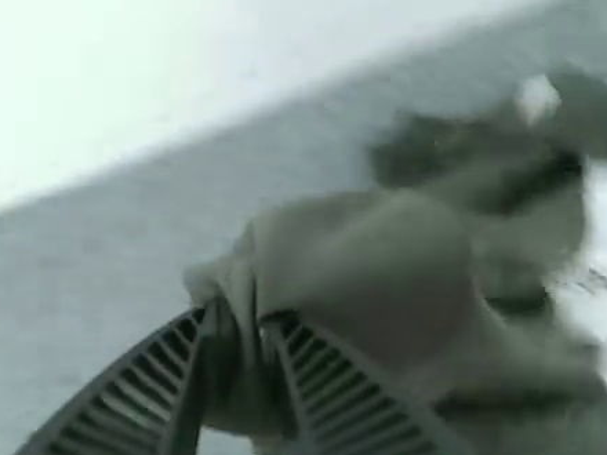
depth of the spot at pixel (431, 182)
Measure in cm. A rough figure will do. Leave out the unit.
35
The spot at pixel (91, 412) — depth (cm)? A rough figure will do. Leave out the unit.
9
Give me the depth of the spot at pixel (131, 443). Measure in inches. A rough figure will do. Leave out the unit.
4
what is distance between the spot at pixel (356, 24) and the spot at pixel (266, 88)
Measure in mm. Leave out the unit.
72
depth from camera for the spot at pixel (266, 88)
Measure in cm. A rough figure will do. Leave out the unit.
42
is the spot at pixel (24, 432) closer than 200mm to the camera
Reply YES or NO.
NO.
